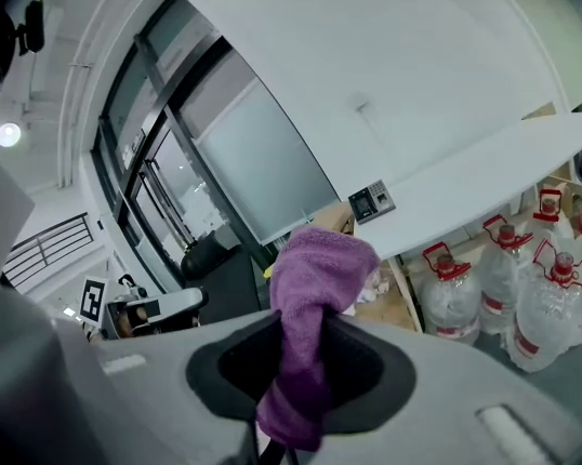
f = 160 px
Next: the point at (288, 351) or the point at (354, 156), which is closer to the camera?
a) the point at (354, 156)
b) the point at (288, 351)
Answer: b) the point at (288, 351)
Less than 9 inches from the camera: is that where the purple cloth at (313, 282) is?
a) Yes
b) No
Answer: a) Yes
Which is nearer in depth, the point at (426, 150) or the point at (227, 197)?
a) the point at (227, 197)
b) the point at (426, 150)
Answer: b) the point at (426, 150)
